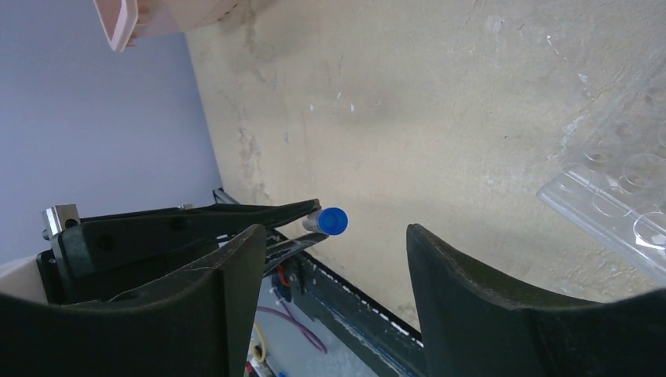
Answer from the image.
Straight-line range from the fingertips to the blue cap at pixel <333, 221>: 10 mm.
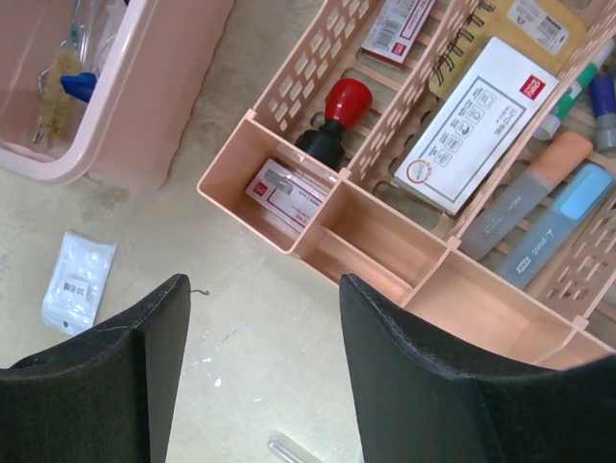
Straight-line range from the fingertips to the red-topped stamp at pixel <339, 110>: 229 mm.
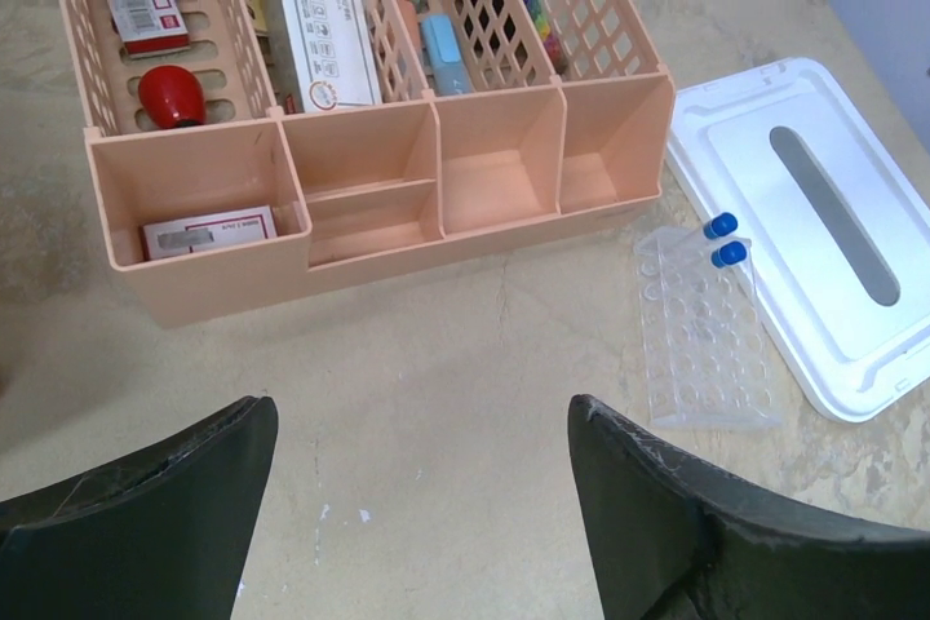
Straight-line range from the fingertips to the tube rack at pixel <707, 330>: 321 mm.
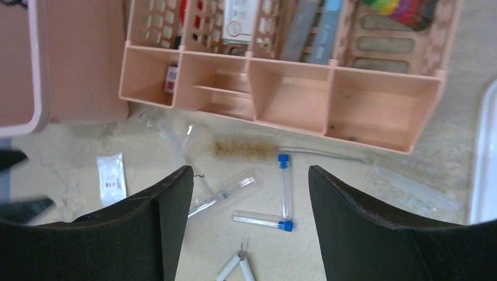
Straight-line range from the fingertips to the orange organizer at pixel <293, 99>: 167 mm.
